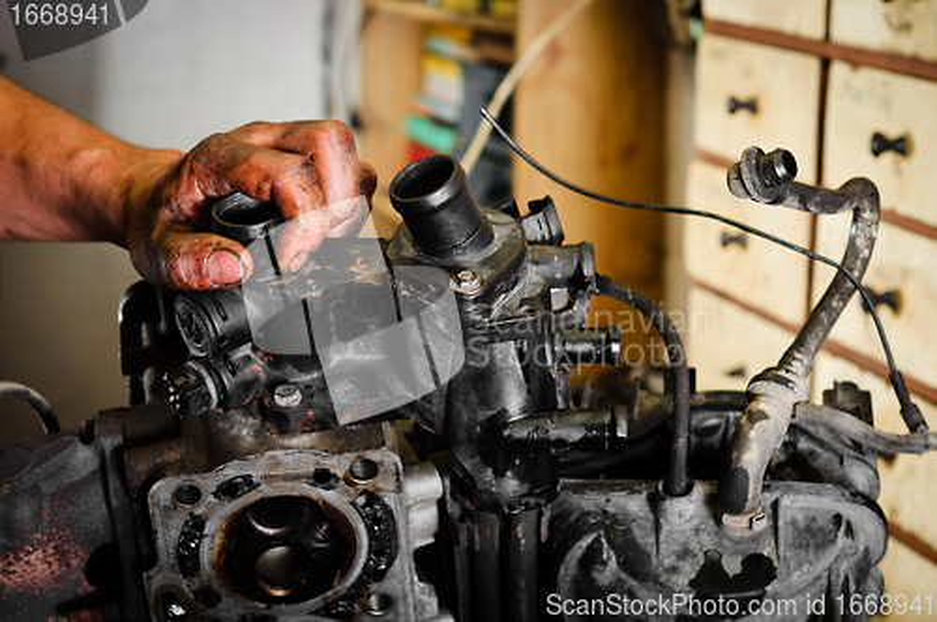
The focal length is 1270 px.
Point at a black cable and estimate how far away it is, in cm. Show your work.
Pixel: (737, 225)
Endpoints: (482, 113), (917, 409)
Span in the image = √((917 - 482)² + (409 - 113)²) = 526 px
Actual span ≈ 22.6 cm
Distance from the camera = focal length · actual span / span in the image = 1270 · 22.6 / 526 = 54.6 cm
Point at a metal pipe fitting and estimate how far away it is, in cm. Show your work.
Pixel: (814, 330)
Endpoints: (746, 514), (821, 188)
Span in the image = √((821 - 746)² + (514 - 188)²) = 335 px
Actual span ≈ 13.5 cm
Distance from the camera = focal length · actual span / span in the image = 1270 · 13.5 / 335 = 51.2 cm
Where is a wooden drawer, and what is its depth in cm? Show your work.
Pixel: (750, 259)
Endpoints: (688, 178), (804, 317)
Span in the image = √((804 - 688)² + (317 - 178)²) = 181 px
Actual span ≈ 13.5 cm
Distance from the camera = focal length · actual span / span in the image = 1270 · 13.5 / 181 = 94.7 cm
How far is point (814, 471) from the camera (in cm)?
54.2
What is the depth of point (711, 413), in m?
0.56
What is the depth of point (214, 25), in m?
1.12
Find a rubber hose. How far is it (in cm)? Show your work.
Pixel: (679, 379)
Endpoints: (639, 293), (688, 491)
Span in the image = √((688 - 639)² + (491 - 293)²) = 204 px
Actual span ≈ 8.1 cm
Distance from the camera = focal length · actual span / span in the image = 1270 · 8.1 / 204 = 50.4 cm
